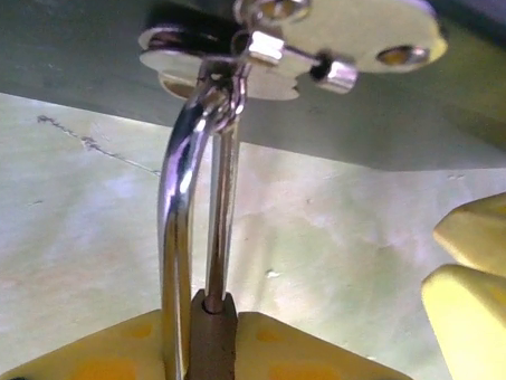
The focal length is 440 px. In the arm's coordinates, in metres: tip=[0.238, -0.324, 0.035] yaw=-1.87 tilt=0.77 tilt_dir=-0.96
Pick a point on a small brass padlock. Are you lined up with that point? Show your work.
Small brass padlock: at (215, 344)
Going straight down, the gripper lands at: (202, 307)
Gap right in the picture ≈ -0.007 m, after correcting for the viewing angle (in raw pixels, the point is right of the landing spot)
Gap up in the picture ≈ -0.002 m
Picture right, in the arm's axes = (cos(yaw), sin(yaw)) = (cos(-1.87), sin(-1.87)) = (-0.295, -0.956)
Picture up, in the arm's axes = (-sin(yaw), cos(yaw)) = (0.956, -0.295)
Move = gap right · picture right + gap up · picture up = -0.007 · (-0.295, -0.956) + (-0.002) · (0.956, -0.295) = (0.000, 0.007) m
Target = tip + move = (0.238, -0.324) + (0.000, 0.007) = (0.238, -0.317) m
Distance to move = √(0.000² + 0.007²) = 0.007 m
Lined up (within 0.02 m)? 0.007 < 0.02, so yes
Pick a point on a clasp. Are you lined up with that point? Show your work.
Clasp: at (343, 20)
Going straight down, the gripper lands at: (202, 307)
Gap right in the picture ≈ -0.008 m, after correcting for the viewing angle (in raw pixels, the point is right of the landing spot)
Gap up in the picture ≈ 0.044 m
Picture right, in the arm's axes = (cos(yaw), sin(yaw)) = (cos(-1.87), sin(-1.87)) = (-0.295, -0.956)
Picture up, in the arm's axes = (-sin(yaw), cos(yaw)) = (0.956, -0.295)
Move = gap right · picture right + gap up · picture up = -0.008 · (-0.295, -0.956) + 0.044 · (0.956, -0.295) = (0.044, -0.005) m
Target = tip + move = (0.238, -0.324) + (0.044, -0.005) = (0.282, -0.329) m
Distance to move = √(0.044² + (-0.005)²) = 0.044 m
Lined up (within 0.02 m)? 0.044 ≥ 0.02, so no
